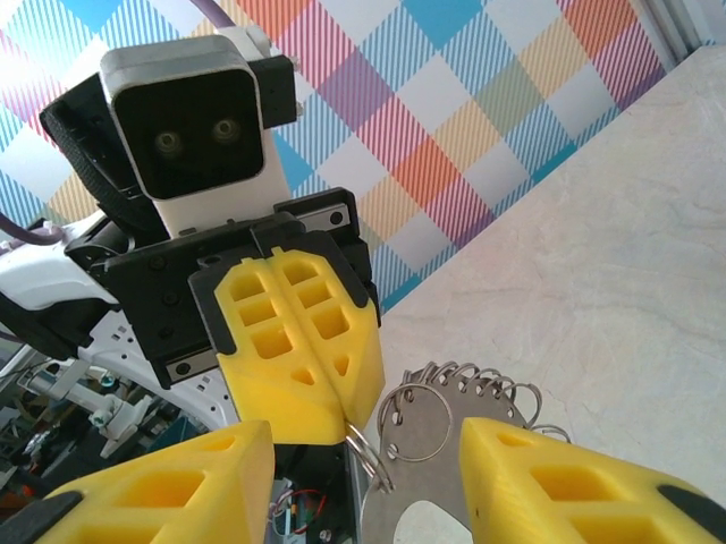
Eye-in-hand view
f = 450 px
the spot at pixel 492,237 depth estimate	27.4 in
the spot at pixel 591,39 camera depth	27.0 in
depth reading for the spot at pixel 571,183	25.3 in
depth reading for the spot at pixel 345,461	22.2 in
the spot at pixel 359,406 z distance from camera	4.9 in
